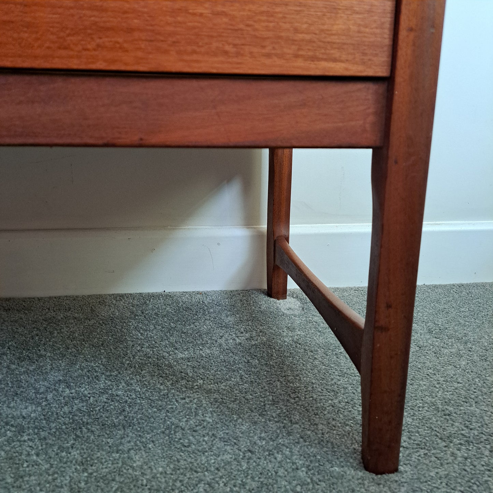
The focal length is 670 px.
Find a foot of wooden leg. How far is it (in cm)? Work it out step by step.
Location: (277, 216)
Edge pixels: (276, 299), (280, 149)
Size in the image = sqrt((280 - 276)^2 + (299 - 149)^2) = 150 px
Actual size: about 23.3 cm
Depth = focal length * actual size / size in the image = 670 * 23.3 / 150 = 104.1 cm
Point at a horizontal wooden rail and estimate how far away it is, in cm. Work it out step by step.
Location: (324, 302)
Edge pixels: (276, 238), (360, 371)
Size in the image = sqrt((360 - 276)^2 + (371 - 238)^2) = 157 px
Actual size: about 18.3 cm
Depth = focal length * actual size / size in the image = 670 * 18.3 / 157 = 78.1 cm
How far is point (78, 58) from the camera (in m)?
0.593
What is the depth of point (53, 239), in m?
1.076
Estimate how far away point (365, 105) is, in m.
0.626
